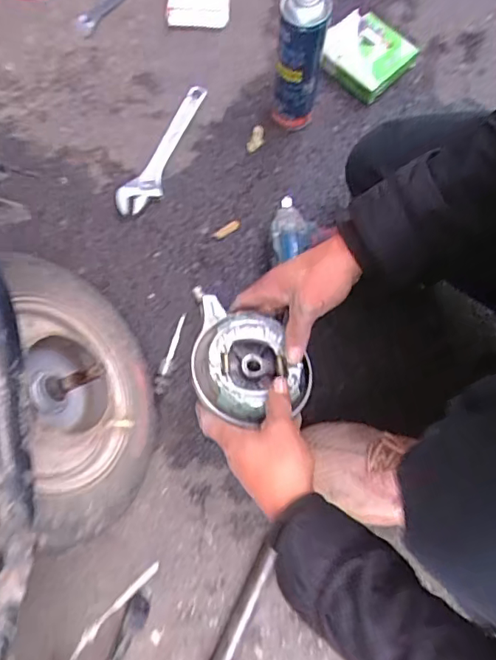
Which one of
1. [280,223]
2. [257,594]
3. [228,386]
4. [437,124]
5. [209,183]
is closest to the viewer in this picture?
[228,386]

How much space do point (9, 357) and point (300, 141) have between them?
2.031 feet

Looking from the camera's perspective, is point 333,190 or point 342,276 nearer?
point 342,276

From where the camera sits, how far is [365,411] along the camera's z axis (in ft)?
2.563

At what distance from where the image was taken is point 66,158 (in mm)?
849

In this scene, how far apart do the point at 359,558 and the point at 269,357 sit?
0.823ft

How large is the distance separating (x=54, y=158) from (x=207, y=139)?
0.808 ft

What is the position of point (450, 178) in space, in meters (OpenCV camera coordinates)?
(0.176, -0.131, 0.477)

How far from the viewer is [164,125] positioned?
878 mm

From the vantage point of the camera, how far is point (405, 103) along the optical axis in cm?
86.2

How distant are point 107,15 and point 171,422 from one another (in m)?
0.716

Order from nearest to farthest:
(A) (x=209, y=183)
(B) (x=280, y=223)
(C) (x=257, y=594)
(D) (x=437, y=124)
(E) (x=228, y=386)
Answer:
1. (E) (x=228, y=386)
2. (D) (x=437, y=124)
3. (C) (x=257, y=594)
4. (B) (x=280, y=223)
5. (A) (x=209, y=183)

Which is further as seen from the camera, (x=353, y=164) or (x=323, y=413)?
(x=323, y=413)

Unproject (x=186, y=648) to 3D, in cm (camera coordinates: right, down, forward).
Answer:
(-7.9, 41.1, 64.6)

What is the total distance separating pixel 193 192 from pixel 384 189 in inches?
15.76

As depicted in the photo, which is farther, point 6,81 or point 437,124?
point 6,81

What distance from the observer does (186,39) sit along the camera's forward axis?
2.982 feet

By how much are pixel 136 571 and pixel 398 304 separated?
51.0 cm

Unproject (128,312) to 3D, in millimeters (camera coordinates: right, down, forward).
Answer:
(-178, -26, 773)

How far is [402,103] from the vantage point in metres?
0.861

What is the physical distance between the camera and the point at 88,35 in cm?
92.0

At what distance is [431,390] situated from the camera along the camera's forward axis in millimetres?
778

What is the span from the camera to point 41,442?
0.542m
